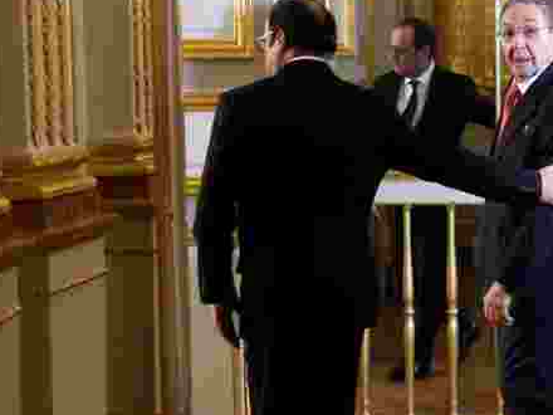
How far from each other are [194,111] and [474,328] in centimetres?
146

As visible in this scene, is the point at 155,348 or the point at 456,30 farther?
the point at 456,30

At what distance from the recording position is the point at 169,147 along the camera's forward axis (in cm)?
456

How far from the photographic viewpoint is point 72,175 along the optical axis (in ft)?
12.4

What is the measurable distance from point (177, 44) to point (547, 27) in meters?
0.96

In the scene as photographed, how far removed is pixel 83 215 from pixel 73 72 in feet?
0.96

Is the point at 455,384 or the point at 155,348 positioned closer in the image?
the point at 155,348

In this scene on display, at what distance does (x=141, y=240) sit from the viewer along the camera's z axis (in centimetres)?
450

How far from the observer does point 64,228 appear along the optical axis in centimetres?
367

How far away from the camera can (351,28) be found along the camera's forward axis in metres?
6.66

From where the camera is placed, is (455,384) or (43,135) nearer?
(43,135)

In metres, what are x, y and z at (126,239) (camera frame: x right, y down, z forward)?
(-0.36, 0.08, 4.50)

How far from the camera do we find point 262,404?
14.8ft

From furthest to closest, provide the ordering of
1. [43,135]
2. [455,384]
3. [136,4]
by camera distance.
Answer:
[455,384]
[136,4]
[43,135]

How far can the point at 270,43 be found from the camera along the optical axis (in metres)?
4.53

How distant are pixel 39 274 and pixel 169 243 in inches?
35.1

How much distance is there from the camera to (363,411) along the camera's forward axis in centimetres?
631

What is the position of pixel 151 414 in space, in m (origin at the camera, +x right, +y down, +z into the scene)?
(-0.30, 0.50, 4.52)

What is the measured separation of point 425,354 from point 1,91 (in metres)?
3.58

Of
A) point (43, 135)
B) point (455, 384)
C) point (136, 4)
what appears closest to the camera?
point (43, 135)

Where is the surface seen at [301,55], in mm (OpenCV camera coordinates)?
(58, -358, 4454)

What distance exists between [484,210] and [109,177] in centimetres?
101

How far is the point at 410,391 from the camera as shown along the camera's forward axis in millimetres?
6213
